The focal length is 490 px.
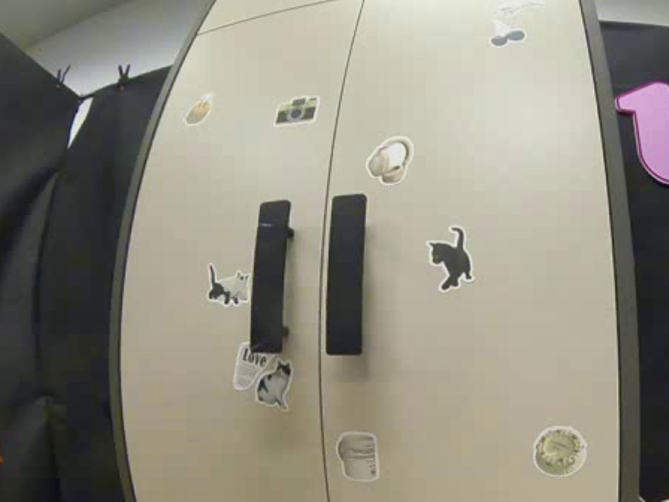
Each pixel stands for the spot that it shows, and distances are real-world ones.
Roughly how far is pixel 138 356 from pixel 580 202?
0.489m

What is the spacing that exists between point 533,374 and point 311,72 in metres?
0.433

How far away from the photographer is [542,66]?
1.382 ft

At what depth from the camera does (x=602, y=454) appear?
308mm

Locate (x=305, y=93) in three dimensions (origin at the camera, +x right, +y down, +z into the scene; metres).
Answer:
(-0.044, -0.197, 0.511)

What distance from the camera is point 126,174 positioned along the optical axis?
1.177m

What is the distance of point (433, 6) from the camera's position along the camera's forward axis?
0.496 metres

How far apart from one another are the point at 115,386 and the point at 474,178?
463 mm

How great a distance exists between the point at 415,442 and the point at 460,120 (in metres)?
0.336

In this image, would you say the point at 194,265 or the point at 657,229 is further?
the point at 657,229

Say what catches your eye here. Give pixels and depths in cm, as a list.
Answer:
- pale shoe cabinet (436, 359): 37.9 cm

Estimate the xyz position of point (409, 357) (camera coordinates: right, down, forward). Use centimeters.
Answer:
(6.1, 10.1, 38.8)

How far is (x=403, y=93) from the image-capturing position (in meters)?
0.465

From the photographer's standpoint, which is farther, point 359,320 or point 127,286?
point 127,286

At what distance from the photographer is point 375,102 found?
0.473 m

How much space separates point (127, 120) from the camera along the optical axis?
1.251 meters

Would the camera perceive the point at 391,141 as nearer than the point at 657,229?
Yes

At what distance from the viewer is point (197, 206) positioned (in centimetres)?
51.6
